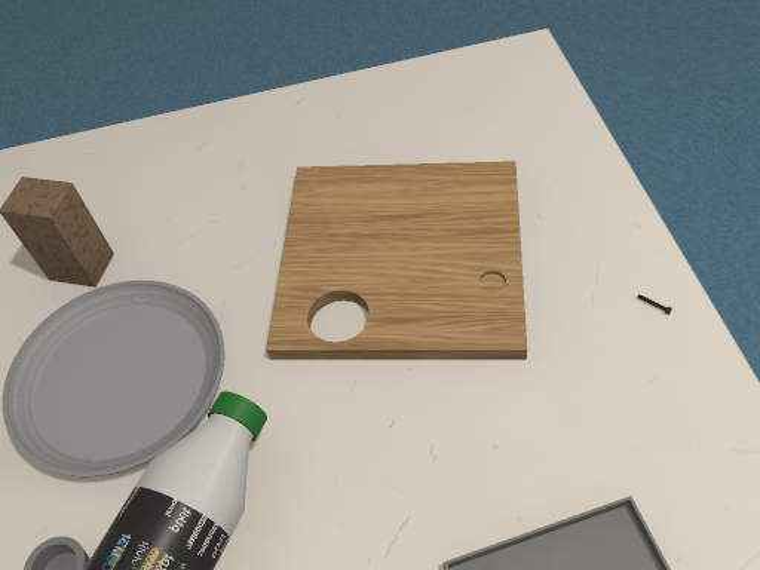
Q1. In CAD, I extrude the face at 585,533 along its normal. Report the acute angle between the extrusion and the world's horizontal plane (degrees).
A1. 90

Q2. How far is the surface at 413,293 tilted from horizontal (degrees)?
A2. 0

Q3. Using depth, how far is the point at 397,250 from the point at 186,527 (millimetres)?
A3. 221

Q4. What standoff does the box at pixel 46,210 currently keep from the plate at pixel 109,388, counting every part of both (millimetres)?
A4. 13

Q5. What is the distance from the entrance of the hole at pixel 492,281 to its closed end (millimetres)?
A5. 4

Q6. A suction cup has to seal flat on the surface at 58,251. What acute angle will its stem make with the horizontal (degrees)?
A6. 0

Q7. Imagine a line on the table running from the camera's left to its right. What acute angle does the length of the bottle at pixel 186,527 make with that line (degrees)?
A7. 67

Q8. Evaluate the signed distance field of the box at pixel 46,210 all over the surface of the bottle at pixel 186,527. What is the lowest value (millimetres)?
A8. 149

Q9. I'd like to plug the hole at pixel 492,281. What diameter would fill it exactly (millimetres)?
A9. 17

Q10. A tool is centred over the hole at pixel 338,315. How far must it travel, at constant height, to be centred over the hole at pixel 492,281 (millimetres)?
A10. 99

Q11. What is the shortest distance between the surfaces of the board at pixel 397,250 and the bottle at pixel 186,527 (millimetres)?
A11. 45

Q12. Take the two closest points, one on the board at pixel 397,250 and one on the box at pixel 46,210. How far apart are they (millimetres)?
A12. 124

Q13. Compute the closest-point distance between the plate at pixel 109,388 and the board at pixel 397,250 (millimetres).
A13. 25

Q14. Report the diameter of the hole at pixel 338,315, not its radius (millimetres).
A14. 39

